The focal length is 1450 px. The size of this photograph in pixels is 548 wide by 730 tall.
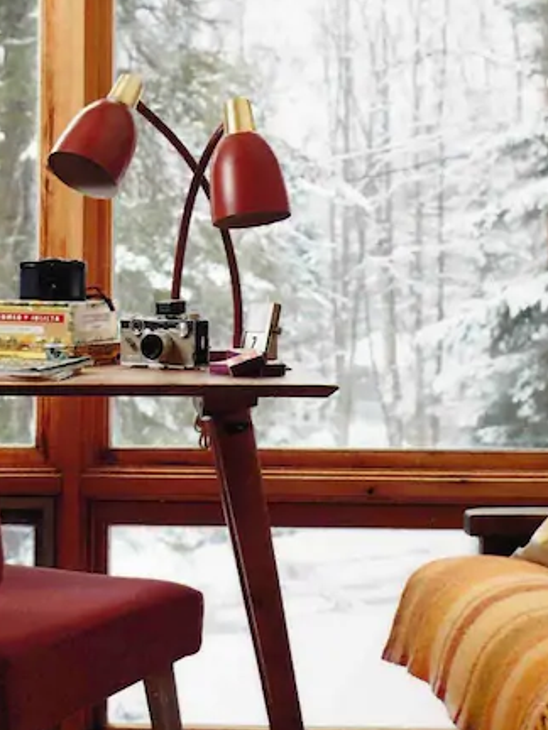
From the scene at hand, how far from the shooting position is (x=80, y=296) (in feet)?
7.77

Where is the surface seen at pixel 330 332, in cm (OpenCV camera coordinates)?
(11, -7, 286)

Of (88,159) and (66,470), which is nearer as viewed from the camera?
(88,159)

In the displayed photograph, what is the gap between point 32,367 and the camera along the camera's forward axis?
2140mm

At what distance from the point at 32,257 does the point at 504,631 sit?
1.33 m

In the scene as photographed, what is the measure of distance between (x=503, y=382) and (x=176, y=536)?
708mm

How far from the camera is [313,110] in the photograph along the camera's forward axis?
112 inches

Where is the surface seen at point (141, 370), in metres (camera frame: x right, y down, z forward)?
(-0.20, 0.01, 2.20)

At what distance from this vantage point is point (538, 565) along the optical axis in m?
2.27

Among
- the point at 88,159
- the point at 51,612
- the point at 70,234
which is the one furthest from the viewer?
the point at 70,234

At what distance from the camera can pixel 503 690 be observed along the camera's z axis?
72.5 inches

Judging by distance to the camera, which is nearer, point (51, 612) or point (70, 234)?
point (51, 612)

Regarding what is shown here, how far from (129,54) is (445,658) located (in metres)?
1.40

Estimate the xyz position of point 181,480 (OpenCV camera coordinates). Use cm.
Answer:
(-18, 22, 282)

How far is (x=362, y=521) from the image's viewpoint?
2832mm

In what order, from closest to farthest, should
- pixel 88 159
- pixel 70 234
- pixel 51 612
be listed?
1. pixel 51 612
2. pixel 88 159
3. pixel 70 234

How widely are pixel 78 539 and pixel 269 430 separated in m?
0.43

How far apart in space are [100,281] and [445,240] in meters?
0.68

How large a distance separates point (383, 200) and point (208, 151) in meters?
0.58

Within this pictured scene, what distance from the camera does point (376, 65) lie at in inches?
112

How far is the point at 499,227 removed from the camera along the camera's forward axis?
9.35 ft

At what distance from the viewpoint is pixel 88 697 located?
6.15 feet

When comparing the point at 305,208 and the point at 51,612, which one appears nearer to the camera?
the point at 51,612
